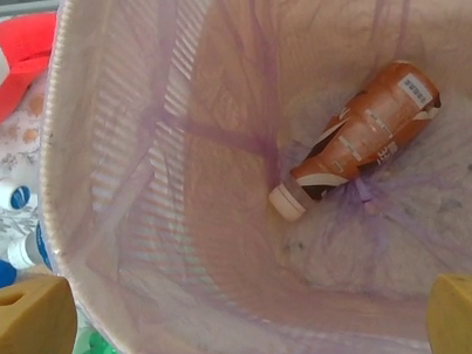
Question: Side offset from my fingertips to the bin at (166, 26)? Use inches.
Answer: Left by 1.6 inches.

Question: how far up or down should you move the gripper, in its own frame, to line up on the bin at (166, 26)? Use inches.
Answer: Up by 0.7 inches.

Question: What forward advance puts the fingertips level with the bin at (166, 26)? Use inches.
Answer: 6.0 inches.

